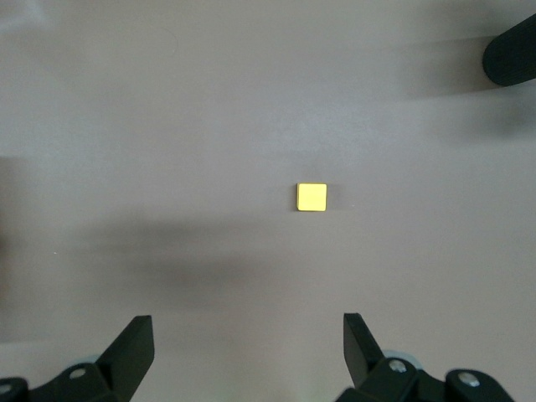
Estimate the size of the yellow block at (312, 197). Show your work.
True size ≈ 6.0 cm
Opposite edges: (296, 197), (327, 197)
Size in pixels = 327 - 296 = 31 px
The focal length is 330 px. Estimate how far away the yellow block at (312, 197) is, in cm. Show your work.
Depth = focal length * true size / size in pixels = 330 * 6.0 / 31 = 63.9 cm
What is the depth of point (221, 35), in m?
0.617
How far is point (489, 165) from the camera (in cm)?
63.4
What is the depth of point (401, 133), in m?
0.630
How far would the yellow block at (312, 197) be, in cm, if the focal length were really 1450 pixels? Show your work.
Depth = focal length * true size / size in pixels = 1450 * 6.0 / 31 = 280.6 cm
